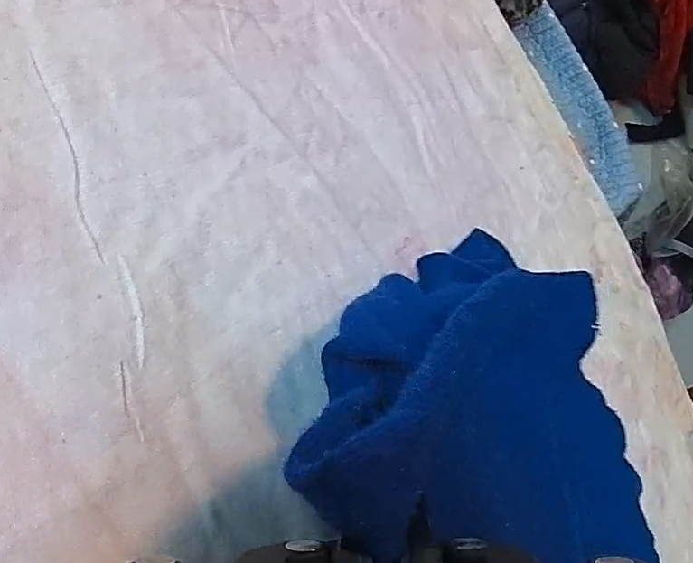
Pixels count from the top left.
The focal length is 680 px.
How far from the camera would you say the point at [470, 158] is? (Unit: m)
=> 0.379 metres.
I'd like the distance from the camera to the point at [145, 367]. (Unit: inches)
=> 6.5 inches.
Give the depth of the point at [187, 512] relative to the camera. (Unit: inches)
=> 6.2 inches.
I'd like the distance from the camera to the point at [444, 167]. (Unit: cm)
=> 34.7 centimetres.
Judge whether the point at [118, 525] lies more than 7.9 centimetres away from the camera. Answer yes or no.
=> Yes.
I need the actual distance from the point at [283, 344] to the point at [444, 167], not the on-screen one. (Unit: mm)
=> 176 millimetres.
